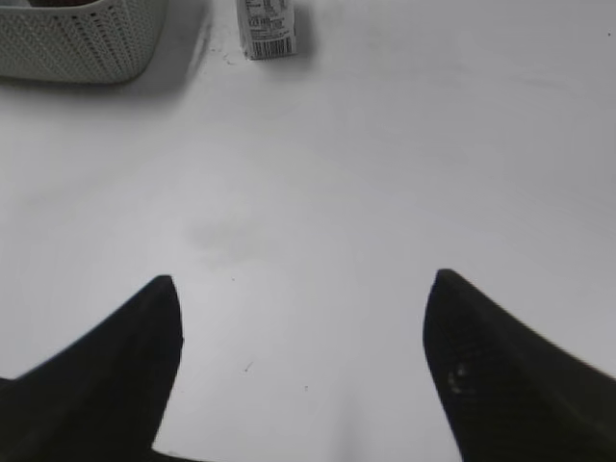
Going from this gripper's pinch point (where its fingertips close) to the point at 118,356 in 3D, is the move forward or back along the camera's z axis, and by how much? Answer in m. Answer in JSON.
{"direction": "back", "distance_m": 0.038}

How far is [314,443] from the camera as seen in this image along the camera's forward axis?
0.275m

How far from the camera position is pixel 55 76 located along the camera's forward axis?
1.229 feet

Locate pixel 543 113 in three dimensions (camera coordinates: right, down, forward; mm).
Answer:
(183, -79, 373)

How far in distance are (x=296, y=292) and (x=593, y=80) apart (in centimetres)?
29.5

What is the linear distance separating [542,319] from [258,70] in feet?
0.931

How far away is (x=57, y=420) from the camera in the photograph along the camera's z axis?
6.3 centimetres

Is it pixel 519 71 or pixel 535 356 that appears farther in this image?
pixel 519 71

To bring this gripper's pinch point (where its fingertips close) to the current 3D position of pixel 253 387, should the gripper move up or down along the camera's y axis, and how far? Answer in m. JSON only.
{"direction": "down", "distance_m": 0.081}

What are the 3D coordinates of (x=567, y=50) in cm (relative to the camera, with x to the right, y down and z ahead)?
(21.5, -13.7, 39.9)

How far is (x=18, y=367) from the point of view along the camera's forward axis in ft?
0.974

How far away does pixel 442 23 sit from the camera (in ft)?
1.362

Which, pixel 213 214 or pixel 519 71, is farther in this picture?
pixel 519 71

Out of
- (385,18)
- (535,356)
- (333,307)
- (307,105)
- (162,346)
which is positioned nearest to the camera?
(535,356)

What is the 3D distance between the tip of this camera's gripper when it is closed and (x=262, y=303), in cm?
19.6

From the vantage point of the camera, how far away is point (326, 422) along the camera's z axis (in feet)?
0.918

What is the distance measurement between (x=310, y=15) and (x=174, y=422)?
1.116 ft

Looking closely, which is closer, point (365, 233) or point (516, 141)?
point (365, 233)

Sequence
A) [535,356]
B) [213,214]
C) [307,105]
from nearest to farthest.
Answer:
1. [535,356]
2. [213,214]
3. [307,105]

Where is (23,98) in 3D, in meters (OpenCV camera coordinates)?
(-0.234, -0.094, 0.389)

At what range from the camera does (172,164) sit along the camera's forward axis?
0.360 metres

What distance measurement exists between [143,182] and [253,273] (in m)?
0.112

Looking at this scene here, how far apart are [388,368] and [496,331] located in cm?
21.7

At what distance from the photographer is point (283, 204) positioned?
13.53 inches

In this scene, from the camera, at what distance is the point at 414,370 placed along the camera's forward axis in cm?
29.2

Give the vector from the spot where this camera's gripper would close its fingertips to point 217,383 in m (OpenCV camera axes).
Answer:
(-0.056, 0.079, 0.169)

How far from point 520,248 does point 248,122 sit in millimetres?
221
